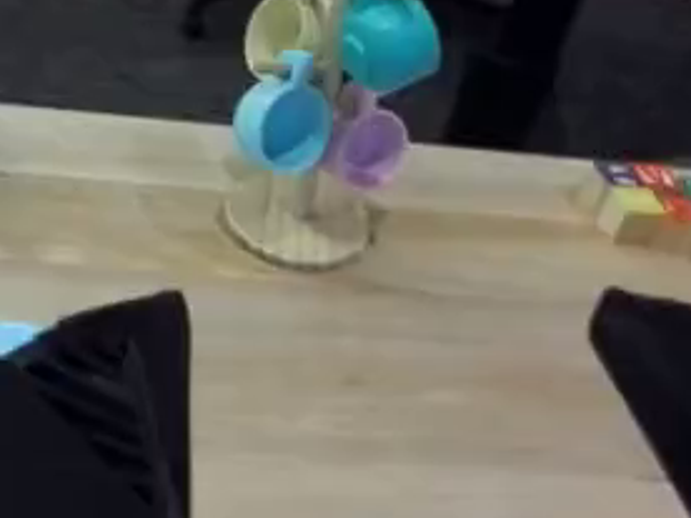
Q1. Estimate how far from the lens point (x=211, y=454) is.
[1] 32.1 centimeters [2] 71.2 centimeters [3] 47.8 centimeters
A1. 3

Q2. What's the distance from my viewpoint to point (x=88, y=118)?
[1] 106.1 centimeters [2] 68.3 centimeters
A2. 2

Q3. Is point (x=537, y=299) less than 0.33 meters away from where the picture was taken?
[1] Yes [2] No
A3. 2

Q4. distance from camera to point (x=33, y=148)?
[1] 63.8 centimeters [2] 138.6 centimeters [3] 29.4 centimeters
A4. 1

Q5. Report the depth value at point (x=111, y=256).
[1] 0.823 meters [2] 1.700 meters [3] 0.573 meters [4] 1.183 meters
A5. 3

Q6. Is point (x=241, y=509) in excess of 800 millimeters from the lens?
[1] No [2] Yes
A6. 1

